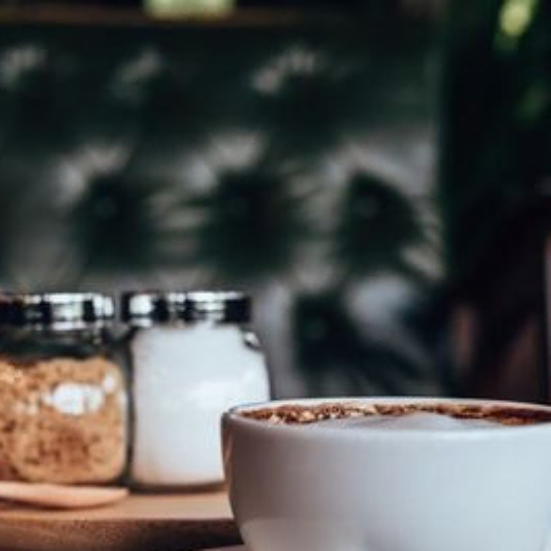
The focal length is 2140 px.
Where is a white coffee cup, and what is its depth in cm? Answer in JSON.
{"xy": [417, 510], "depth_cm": 57.0}
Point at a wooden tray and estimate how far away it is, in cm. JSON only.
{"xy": [58, 531], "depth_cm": 69.1}
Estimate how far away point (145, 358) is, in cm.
81.0
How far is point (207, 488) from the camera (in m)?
0.797
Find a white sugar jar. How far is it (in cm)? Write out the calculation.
Pixel: (186, 382)
Edge pixels: (172, 490), (201, 292)
Size in the image = √((201 − 172)² + (490 − 292)²) = 200 px
Physical size ≈ 7.6 cm
Depth = focal length × physical size ÷ size in the image = 2140 × 7.6 ÷ 200 = 81.3 cm
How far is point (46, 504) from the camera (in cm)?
73.2
